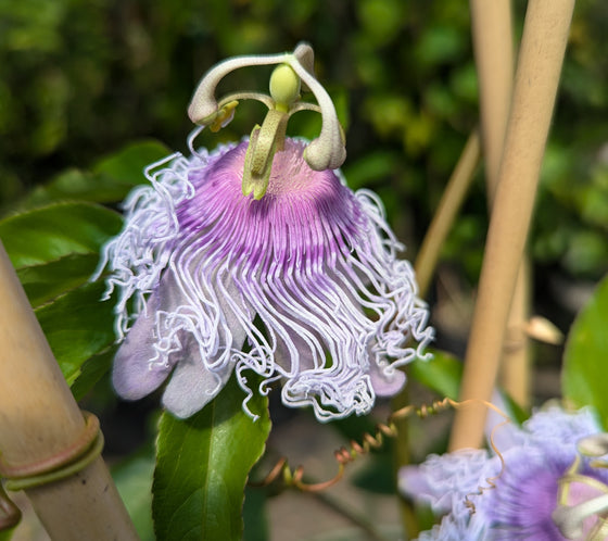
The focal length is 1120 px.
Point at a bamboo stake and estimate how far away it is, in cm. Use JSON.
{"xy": [446, 214], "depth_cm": 26.3}
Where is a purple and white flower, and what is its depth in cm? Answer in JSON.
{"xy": [261, 286], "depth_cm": 22.7}
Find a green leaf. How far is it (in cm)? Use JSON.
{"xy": [102, 177], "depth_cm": 28.6}
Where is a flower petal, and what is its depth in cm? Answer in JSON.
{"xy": [139, 357], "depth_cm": 22.2}
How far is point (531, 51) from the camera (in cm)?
20.3
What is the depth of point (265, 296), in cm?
22.7
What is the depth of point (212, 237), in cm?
23.2
